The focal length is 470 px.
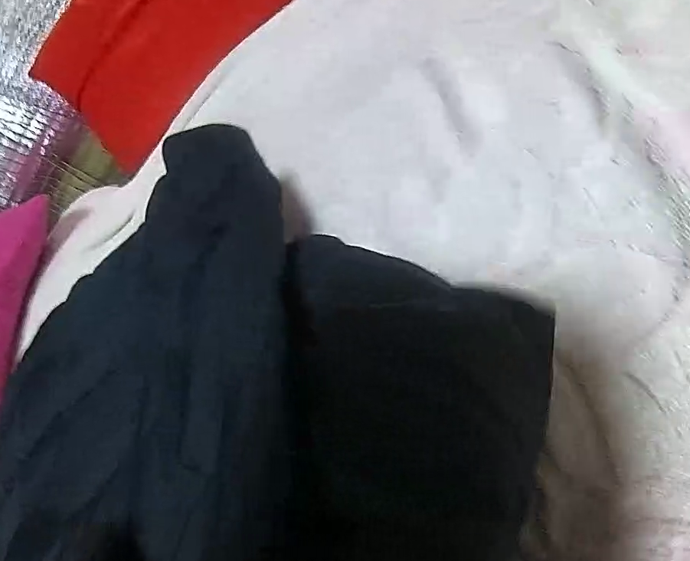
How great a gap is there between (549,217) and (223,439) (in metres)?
0.112

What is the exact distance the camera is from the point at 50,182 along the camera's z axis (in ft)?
2.835

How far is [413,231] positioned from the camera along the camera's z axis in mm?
171

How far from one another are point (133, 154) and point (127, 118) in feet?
0.197

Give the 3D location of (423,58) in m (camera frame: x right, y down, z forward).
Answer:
(0.043, -0.115, 0.222)

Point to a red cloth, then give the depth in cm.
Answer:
[162, 14], 56.0 cm

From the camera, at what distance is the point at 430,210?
0.557ft

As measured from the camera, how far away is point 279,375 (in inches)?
4.11

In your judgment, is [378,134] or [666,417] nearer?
[666,417]

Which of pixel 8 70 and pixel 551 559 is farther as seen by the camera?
pixel 8 70

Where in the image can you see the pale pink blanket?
[598, 182]

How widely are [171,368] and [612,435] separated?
0.111 meters

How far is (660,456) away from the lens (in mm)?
85

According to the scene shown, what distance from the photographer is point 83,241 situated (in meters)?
0.523

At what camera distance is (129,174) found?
622mm

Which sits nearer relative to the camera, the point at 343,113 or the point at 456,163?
the point at 456,163

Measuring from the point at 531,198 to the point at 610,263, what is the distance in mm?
36

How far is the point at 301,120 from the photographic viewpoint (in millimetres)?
281

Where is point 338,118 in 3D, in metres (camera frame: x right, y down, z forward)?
(-0.001, -0.090, 0.251)
